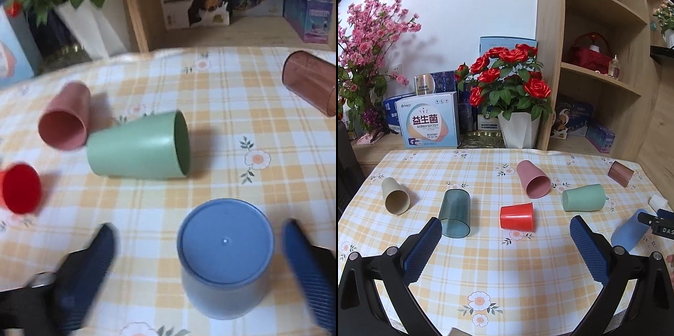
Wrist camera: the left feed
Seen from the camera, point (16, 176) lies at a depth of 28 cm.
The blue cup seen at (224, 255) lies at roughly 13 cm from the camera.
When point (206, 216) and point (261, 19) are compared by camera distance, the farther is point (261, 19).
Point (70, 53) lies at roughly 66 cm from the camera.
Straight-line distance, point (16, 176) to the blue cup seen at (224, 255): 27 cm.
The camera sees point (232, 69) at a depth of 41 cm.
